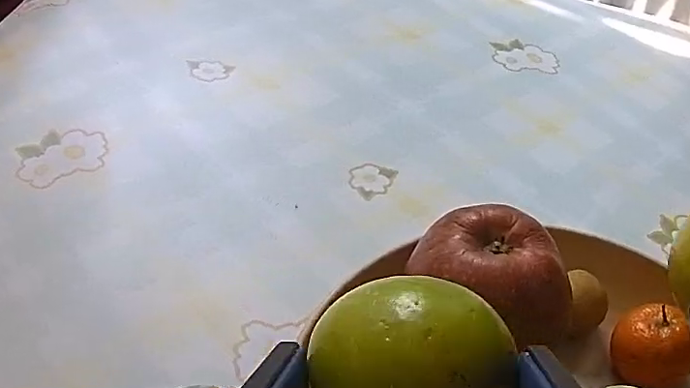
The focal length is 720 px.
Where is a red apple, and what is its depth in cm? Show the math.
Position in the image: (495, 252)
Edges: (434, 222), (570, 311)
Span in pixels = √((570 - 434)² + (311 - 222)²) = 163 px
Physical span ≈ 5.4 cm
Depth = focal length · physical span / span in pixels = 720 · 5.4 / 163 = 23.9 cm
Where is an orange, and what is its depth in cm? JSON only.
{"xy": [655, 347], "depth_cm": 25.2}
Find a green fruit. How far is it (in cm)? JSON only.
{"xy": [413, 365], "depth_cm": 14.0}
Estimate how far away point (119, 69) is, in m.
0.360
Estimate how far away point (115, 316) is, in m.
0.251
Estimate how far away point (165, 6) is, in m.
0.416
